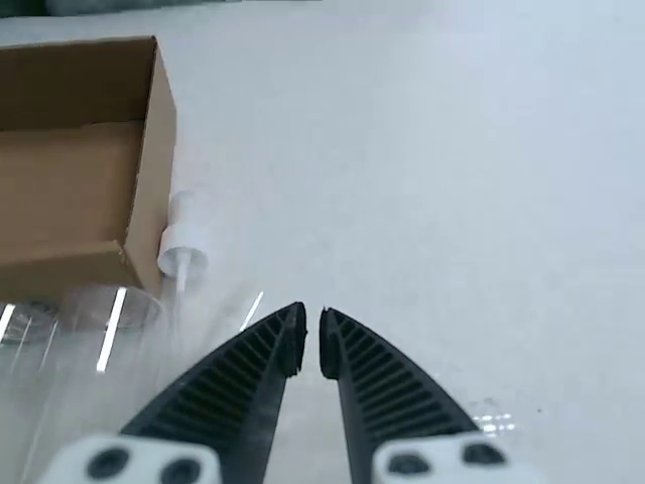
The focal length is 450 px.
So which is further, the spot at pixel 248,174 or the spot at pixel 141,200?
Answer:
The spot at pixel 248,174
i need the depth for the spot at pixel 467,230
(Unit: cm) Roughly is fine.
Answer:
Approx. 29 centimetres
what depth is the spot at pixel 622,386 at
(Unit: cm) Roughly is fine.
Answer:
Approx. 24 centimetres
